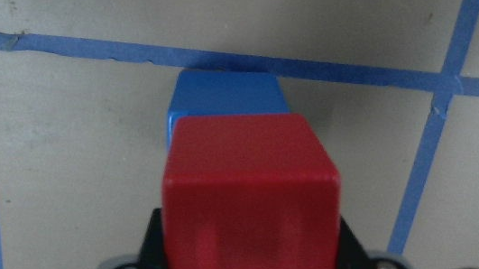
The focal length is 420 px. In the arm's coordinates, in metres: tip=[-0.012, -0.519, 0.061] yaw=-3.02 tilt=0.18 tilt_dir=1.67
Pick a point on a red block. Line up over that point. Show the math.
Red block: pixel (252, 180)
Where the gripper would land: (236, 152)
Error right in the picture: about 0.001 m
Error up in the picture: about 0.039 m (measured parallel to the ground, though from here the point appears below the landing spot)
Picture right, in the arm's axes = (cos(yaw), sin(yaw)) = (cos(-3.02), sin(-3.02)) = (-0.993, -0.121)
Picture up, in the arm's axes = (-sin(yaw), cos(yaw)) = (0.121, -0.993)
Move = error right * picture right + error up * picture up = 0.001 * (-0.993, -0.121) + 0.039 * (0.121, -0.993) = (0.004, -0.039) m
New position = tip + move = (-0.012, -0.519) + (0.004, -0.039) = (-0.008, -0.558) m
Distance to move = sqrt(0.004^2 + (-0.039)^2) = 0.039 m
Lined up already (within 0.02 m)? 0.039 >= 0.02, so no
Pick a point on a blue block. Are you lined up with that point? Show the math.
Blue block: pixel (204, 92)
Where the gripper would land: (236, 152)
Error right in the picture: about -0.015 m
Error up in the picture: about 0.045 m
Picture right, in the arm's axes = (cos(yaw), sin(yaw)) = (cos(-3.02), sin(-3.02)) = (-0.993, -0.121)
Picture up, in the arm's axes = (-sin(yaw), cos(yaw)) = (0.121, -0.993)
Move = error right * picture right + error up * picture up = -0.015 * (-0.993, -0.121) + 0.045 * (0.121, -0.993) = (0.020, -0.043) m
New position = tip + move = (-0.012, -0.519) + (0.020, -0.043) = (0.008, -0.562) m
Distance to move = sqrt(0.020^2 + (-0.043)^2) = 0.047 m
Lined up (within 0.02 m)? 0.047 >= 0.02, so no
